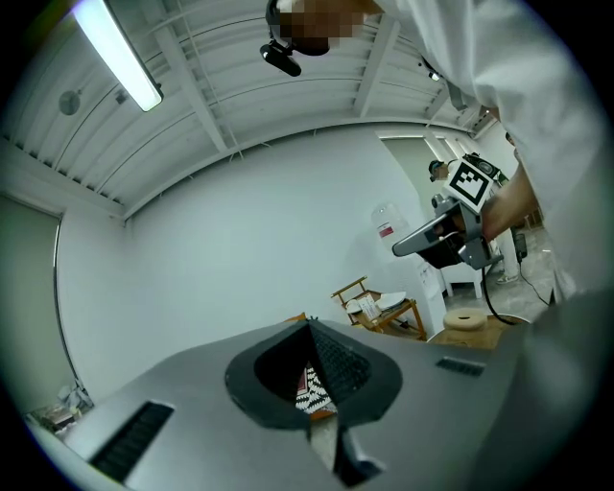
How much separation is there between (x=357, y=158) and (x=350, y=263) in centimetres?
154.2

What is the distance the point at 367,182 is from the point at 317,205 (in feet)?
2.77

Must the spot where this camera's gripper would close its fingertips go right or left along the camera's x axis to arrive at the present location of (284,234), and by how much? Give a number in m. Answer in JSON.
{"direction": "left", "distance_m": 0.254}

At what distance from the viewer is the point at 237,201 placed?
1573 millimetres

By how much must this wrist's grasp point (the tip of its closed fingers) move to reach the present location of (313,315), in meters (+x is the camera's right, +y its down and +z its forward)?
(0.058, 0.678, 1.325)

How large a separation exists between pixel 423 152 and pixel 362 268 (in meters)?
2.97

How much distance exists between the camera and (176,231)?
147.7 cm

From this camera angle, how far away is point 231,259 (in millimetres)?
1455

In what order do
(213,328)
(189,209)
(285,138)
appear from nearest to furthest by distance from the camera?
(213,328), (189,209), (285,138)

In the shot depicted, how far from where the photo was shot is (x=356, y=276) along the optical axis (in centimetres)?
156.5

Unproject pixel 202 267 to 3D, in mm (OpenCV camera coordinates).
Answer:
(-1172, 240, 1415)

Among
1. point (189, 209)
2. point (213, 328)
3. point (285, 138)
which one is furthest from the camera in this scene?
point (285, 138)

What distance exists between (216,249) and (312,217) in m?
1.15

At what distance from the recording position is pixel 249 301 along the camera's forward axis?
4.531 feet

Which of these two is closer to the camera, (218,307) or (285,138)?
(218,307)

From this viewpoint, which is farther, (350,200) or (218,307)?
(350,200)

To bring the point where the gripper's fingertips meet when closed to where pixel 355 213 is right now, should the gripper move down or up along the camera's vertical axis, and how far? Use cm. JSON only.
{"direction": "up", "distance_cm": 45.8}

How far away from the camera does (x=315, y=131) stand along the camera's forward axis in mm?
1895

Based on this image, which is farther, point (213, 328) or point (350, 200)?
point (350, 200)

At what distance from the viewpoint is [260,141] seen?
1.54 metres

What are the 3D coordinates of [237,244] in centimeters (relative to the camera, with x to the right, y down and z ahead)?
(-76.1, -1.9, 149.1)

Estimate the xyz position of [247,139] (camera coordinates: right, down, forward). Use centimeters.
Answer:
(-73.9, -131.7, 147.1)

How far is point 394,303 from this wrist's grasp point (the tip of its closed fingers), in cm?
95.0

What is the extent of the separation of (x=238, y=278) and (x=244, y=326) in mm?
509

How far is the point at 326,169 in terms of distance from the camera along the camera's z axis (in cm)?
177.9

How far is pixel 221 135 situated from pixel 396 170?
2510mm

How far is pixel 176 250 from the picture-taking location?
4.692ft
